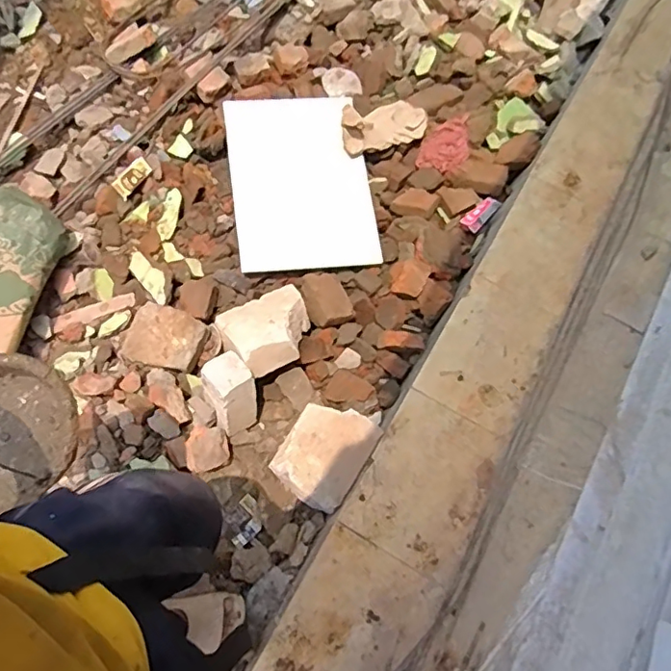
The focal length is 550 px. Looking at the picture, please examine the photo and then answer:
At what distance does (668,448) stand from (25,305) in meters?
1.69

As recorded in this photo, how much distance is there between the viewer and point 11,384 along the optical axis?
32.07 inches

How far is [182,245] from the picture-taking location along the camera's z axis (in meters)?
1.62

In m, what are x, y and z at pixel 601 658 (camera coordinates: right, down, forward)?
(0.591, 0.732, 1.293)

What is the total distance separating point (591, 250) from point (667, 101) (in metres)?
0.67

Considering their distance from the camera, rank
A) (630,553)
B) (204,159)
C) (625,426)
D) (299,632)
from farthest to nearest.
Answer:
1. (204,159)
2. (625,426)
3. (630,553)
4. (299,632)

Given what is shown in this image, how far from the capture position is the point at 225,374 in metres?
1.34

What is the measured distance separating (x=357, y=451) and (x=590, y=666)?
0.69 m

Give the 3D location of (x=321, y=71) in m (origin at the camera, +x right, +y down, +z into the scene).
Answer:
(-0.061, -0.908, 1.953)

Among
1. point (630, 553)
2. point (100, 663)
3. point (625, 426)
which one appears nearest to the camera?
point (100, 663)

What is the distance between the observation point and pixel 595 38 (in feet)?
7.09

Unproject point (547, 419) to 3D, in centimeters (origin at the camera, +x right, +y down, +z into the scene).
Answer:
(54.8, 22.5, 152.1)

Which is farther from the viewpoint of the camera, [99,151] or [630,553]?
[99,151]

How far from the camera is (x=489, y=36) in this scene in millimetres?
2152

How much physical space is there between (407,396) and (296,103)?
39.67 inches

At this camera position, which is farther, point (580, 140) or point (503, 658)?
point (580, 140)

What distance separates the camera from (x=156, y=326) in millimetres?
1461

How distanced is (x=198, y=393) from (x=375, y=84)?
1.28m

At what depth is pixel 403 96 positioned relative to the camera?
6.587 feet

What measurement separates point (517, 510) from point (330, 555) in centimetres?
48.2

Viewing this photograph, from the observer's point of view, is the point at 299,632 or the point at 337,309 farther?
the point at 337,309

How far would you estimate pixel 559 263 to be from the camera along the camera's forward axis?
1.70 m

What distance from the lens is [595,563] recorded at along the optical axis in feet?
4.51
